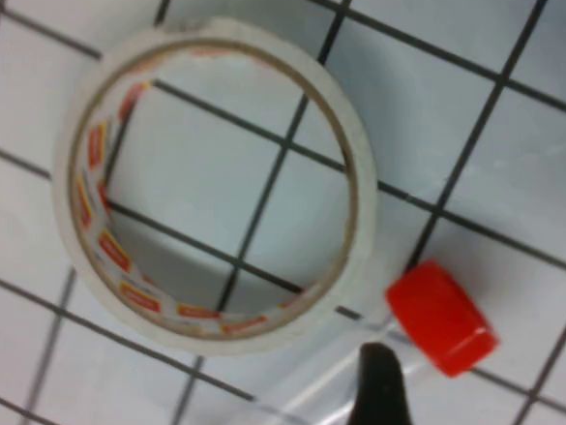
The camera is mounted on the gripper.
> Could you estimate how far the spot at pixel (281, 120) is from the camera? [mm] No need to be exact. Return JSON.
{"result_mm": 181}
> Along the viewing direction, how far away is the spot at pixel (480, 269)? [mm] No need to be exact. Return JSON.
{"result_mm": 179}
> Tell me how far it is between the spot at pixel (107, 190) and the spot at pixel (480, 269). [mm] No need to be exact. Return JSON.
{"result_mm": 121}
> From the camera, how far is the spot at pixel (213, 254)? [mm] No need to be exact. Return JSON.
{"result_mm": 191}
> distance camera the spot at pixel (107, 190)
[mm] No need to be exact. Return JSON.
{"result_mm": 192}
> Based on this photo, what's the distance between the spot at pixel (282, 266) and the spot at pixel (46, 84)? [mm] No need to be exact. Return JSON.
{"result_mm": 95}
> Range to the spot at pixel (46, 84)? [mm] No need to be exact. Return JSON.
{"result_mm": 189}
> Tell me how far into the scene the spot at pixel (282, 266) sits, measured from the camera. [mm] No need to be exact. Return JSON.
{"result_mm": 189}
